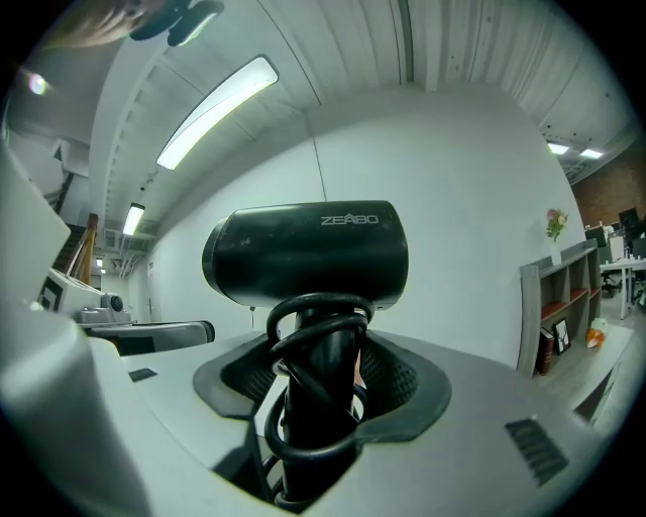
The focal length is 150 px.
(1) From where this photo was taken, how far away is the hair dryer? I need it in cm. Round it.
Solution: 9
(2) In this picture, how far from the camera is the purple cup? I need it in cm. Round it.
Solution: not visible
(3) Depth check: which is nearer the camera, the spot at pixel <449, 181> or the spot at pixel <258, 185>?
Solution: spot at pixel <449, 181>
